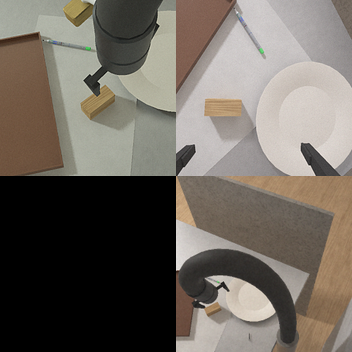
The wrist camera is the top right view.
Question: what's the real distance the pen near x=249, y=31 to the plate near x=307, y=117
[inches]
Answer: 8.8

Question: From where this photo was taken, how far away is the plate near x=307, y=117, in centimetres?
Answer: 28.2

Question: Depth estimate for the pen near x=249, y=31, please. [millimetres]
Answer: 251

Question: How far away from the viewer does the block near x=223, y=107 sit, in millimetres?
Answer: 210

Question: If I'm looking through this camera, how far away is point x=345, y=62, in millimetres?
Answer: 320

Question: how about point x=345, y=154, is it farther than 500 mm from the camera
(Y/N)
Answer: N

